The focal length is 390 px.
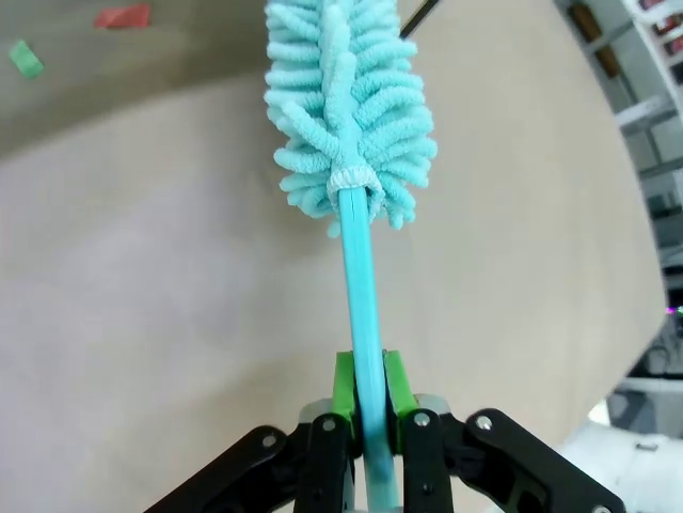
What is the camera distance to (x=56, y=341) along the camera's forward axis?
0.19m

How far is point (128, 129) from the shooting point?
0.738 ft

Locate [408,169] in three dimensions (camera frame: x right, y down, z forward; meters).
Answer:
(0.023, -0.035, 0.140)

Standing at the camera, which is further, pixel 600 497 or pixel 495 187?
pixel 495 187

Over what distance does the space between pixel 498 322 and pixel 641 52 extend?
303.1 cm

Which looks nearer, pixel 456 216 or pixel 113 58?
pixel 113 58

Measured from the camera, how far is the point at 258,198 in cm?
25.3

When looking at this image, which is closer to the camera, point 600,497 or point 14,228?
point 600,497

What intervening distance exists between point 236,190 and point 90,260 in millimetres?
107

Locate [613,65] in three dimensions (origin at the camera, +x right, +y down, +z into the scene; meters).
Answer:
(1.965, -1.451, 2.093)

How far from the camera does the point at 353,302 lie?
0.12 metres

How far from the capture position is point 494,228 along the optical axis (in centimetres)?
32.5

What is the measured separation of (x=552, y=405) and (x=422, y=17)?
361 millimetres

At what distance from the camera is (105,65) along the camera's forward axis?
22.1cm

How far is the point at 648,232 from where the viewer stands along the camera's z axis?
1.483 feet

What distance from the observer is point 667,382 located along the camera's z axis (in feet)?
4.67

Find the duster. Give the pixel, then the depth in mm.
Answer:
[352, 107], 127 mm

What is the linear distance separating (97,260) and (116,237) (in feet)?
0.06
